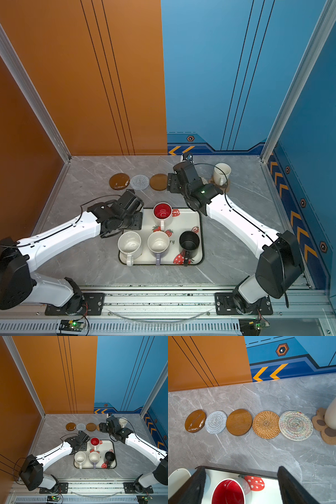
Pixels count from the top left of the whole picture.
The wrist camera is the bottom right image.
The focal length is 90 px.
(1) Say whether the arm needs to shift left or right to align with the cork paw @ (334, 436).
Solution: right
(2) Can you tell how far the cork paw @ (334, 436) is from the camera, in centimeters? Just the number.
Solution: 28.2
